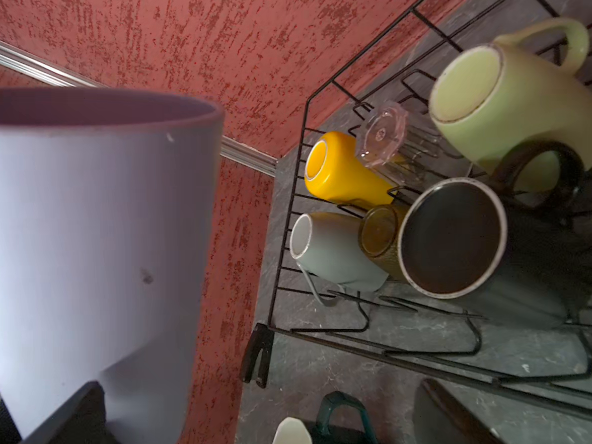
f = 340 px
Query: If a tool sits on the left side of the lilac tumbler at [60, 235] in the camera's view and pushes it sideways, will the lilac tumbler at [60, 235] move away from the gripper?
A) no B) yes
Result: A)
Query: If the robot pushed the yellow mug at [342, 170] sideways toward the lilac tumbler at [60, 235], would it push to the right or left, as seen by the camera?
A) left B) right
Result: A)
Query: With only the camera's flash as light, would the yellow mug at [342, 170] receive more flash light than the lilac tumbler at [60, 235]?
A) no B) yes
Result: A)
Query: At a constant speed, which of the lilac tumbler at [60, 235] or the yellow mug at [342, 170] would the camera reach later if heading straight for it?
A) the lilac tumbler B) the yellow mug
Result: B)
